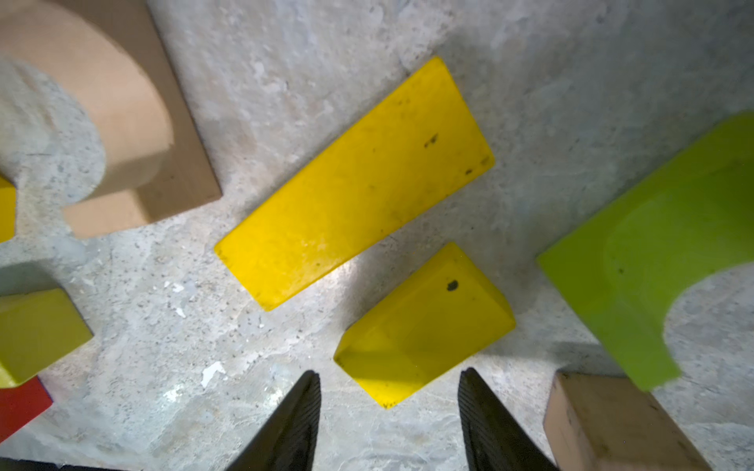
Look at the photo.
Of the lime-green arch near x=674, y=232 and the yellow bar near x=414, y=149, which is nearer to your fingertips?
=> yellow bar
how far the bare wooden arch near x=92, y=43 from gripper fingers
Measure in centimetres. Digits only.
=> 12.8
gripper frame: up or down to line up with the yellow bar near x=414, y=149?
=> up
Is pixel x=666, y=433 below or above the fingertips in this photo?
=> below
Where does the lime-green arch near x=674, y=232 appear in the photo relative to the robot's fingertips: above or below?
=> above
